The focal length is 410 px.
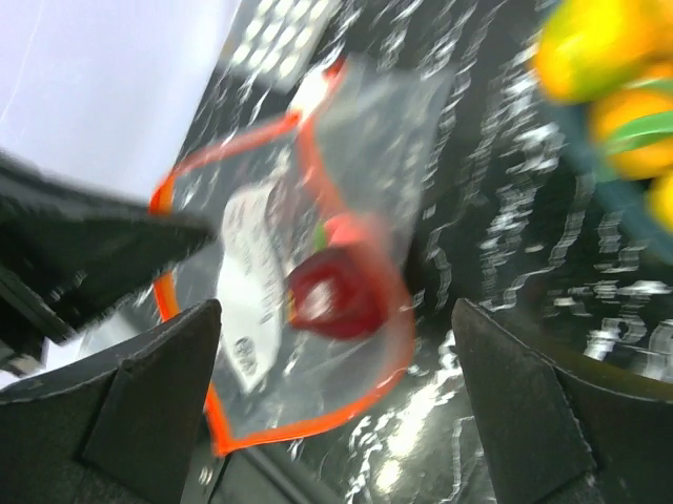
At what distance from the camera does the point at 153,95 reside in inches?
25.50

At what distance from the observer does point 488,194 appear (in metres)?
0.372

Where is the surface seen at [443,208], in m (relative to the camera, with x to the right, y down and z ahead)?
(0.098, -0.046, 0.394)

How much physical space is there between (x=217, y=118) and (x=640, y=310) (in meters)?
0.582

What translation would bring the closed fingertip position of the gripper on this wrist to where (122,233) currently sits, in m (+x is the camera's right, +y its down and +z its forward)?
(-0.100, -0.030, 0.041)

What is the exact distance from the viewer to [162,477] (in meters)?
0.099

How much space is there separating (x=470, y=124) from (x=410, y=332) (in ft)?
0.681

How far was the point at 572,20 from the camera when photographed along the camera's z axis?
0.240 metres

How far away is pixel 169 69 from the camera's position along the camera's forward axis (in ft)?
2.138

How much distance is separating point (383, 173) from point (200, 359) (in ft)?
1.138

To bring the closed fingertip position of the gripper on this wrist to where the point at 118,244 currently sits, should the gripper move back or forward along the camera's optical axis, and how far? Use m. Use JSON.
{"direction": "forward", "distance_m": 0.042}

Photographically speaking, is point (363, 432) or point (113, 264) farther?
point (363, 432)

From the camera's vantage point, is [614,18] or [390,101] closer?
[614,18]

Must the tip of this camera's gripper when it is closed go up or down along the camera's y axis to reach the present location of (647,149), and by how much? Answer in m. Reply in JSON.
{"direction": "up", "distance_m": 0.081}

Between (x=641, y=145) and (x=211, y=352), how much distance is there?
0.256 meters

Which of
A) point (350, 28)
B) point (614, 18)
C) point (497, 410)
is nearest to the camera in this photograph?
point (497, 410)

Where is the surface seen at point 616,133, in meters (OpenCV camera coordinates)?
(0.164, -0.073, 0.242)

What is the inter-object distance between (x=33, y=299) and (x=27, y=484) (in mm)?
137

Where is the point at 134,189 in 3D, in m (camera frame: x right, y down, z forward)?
(-0.342, -0.111, 0.678)

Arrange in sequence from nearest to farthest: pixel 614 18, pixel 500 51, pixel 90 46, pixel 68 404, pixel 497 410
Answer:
pixel 68 404 < pixel 497 410 < pixel 614 18 < pixel 500 51 < pixel 90 46

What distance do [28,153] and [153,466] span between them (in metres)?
0.633

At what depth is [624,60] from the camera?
0.750ft

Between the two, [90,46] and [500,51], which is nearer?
[500,51]

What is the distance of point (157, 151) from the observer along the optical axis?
0.682 m

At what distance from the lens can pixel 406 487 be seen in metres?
0.361

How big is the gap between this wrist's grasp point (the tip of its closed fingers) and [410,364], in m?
0.255

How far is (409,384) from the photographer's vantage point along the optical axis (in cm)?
37.8
